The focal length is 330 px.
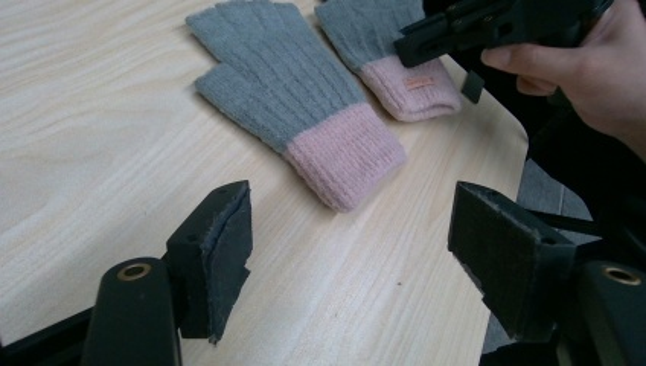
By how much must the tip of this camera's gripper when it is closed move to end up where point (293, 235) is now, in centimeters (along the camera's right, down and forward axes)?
(-2.6, 2.1, 6.8)

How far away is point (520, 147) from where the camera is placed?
327mm

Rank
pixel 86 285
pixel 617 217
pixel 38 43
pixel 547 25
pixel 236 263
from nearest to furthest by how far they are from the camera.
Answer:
pixel 236 263 → pixel 86 285 → pixel 38 43 → pixel 547 25 → pixel 617 217

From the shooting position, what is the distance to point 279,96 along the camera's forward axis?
0.203 m

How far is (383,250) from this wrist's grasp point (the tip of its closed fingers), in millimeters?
99

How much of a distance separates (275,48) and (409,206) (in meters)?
0.141

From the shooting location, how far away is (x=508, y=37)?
215 mm

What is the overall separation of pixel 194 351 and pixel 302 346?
4.9cm

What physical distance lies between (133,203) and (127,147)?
30 millimetres

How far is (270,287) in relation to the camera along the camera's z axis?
0.539ft

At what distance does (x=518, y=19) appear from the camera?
208 millimetres

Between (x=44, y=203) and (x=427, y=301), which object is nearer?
(x=44, y=203)

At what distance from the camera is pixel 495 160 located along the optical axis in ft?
0.976

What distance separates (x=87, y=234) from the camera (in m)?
0.141

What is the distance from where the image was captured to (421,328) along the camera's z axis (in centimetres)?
19.1

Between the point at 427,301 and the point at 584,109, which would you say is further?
the point at 584,109

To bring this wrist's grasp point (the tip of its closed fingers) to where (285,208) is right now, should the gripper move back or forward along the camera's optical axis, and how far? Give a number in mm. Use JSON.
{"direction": "forward", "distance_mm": 73}

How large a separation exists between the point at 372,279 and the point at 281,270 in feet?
0.181

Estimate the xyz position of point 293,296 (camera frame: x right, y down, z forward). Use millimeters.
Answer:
(-15, 57, 167)

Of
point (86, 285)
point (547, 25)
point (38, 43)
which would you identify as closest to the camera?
point (86, 285)

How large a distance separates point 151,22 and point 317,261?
0.175 m

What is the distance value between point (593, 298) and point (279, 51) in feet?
0.699

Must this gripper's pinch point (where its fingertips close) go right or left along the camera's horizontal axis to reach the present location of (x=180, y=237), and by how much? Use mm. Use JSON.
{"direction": "left", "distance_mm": 39}

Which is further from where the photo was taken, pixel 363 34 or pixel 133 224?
pixel 363 34

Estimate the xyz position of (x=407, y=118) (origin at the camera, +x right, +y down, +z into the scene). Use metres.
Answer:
(0.064, -0.050, 0.253)

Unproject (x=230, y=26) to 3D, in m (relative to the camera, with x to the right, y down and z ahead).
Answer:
(-0.060, -0.101, 0.214)

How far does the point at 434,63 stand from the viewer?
0.937ft
